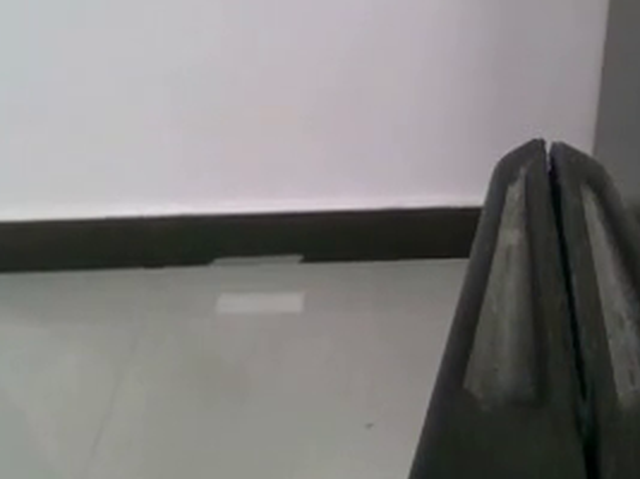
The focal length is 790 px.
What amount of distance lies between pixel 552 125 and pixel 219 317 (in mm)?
359

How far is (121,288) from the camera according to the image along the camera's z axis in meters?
0.82

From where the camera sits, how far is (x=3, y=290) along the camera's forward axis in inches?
33.23

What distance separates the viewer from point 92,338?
783mm

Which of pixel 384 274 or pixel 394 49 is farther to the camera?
pixel 384 274

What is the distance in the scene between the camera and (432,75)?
0.66 m

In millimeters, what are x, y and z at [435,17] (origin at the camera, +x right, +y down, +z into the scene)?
(92, -178, 620)

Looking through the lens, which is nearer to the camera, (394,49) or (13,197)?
(394,49)

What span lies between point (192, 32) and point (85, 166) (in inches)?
7.13

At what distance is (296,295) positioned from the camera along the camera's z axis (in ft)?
2.57

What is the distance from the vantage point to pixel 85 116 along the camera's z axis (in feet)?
2.36

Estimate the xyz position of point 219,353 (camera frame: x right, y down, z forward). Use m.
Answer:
(-0.086, 0.102, 0.750)

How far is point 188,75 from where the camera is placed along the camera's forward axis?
68.0 cm

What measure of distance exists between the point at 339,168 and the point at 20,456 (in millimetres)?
351

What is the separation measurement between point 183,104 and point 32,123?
0.13 meters

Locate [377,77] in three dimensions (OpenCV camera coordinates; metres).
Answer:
(0.049, -0.136, 0.664)

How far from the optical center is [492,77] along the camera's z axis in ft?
2.14

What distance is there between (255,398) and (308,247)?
16.3cm

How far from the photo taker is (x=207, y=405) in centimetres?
71.1

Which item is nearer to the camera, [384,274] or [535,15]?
[535,15]

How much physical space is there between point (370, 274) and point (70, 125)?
0.980 ft
